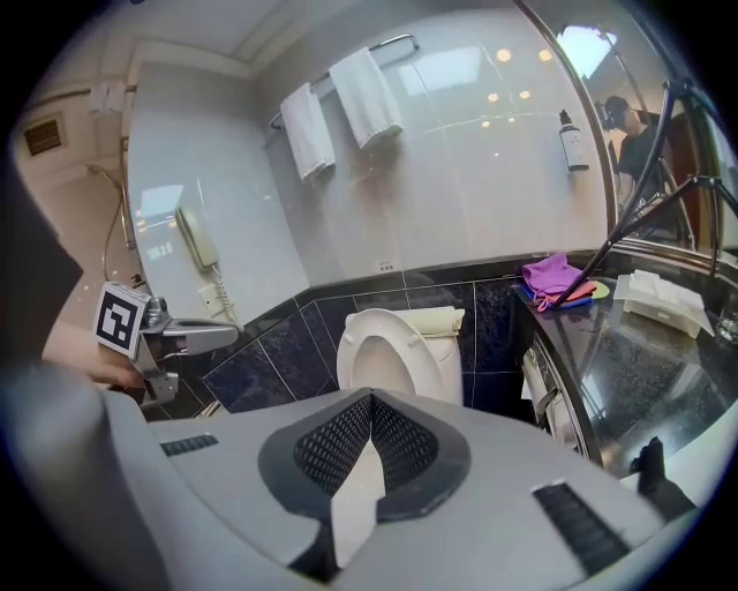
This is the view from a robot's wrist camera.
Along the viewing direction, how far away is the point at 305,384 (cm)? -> 73.6 cm
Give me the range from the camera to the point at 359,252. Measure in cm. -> 63.3 cm
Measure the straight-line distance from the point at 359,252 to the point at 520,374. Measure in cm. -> 82.1 cm
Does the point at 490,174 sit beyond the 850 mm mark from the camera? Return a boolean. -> False
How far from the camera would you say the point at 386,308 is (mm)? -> 691 mm
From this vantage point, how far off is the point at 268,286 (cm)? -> 62.7 cm
